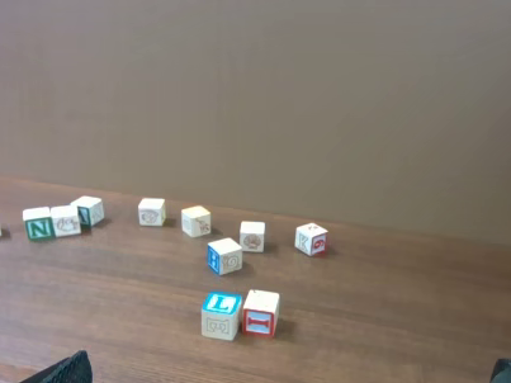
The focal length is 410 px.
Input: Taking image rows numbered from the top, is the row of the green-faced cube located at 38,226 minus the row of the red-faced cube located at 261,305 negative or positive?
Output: negative
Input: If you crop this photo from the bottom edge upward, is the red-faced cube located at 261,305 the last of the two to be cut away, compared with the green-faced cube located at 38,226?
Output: no
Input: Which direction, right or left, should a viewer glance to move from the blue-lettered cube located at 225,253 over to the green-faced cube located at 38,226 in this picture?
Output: left
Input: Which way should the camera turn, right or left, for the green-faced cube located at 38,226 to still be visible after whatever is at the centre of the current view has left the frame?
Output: left
